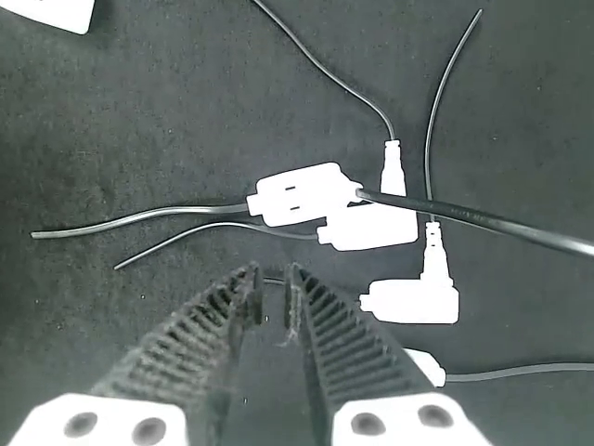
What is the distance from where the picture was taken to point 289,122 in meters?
0.27

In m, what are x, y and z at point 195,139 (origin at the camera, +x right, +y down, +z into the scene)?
(-0.069, -0.052, 0.263)

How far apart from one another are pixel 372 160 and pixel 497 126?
8.6cm

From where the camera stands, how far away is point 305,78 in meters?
0.26

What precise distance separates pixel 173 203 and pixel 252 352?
0.11 meters

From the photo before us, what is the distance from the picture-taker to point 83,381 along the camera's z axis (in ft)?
0.92

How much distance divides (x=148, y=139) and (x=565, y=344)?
326mm

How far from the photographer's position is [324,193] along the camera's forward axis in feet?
0.81

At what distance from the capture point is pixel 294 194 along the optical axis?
25.0cm

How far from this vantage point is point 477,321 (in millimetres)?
302

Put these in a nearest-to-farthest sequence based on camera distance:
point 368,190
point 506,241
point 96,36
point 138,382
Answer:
point 138,382 < point 368,190 < point 96,36 < point 506,241

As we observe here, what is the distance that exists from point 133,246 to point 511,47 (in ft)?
0.90

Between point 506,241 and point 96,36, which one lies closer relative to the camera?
point 96,36

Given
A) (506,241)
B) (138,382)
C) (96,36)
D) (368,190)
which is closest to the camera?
(138,382)

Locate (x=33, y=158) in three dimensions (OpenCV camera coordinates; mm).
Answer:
(-167, -40, 258)

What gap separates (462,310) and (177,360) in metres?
0.25

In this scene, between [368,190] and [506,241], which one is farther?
[506,241]

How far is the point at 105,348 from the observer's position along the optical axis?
27.8 cm

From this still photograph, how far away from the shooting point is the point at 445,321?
272mm

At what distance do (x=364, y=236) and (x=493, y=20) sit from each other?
15.9 cm

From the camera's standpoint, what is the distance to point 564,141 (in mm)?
282

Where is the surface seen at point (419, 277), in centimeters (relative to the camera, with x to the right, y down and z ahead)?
(7.9, 3.7, 28.8)
